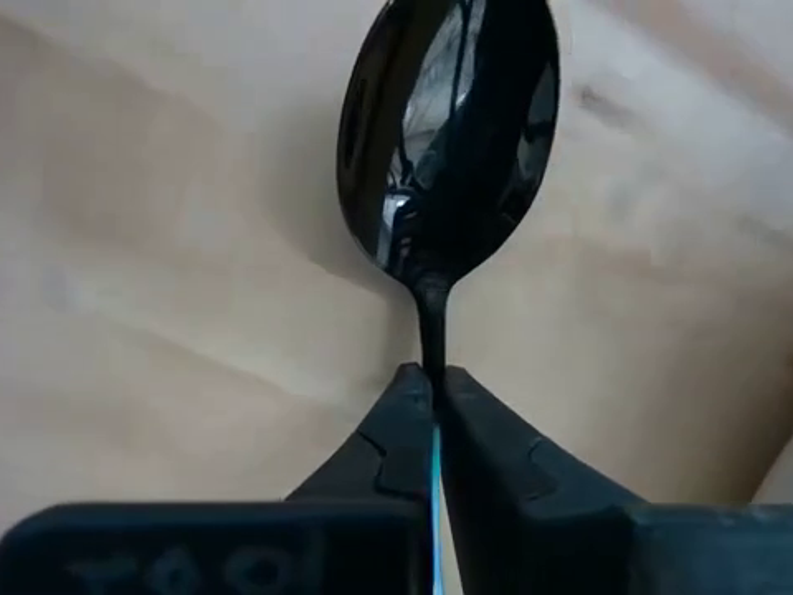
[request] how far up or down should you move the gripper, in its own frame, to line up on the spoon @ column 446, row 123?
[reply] Up 0.053 metres
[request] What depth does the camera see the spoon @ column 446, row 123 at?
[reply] 0.084 metres
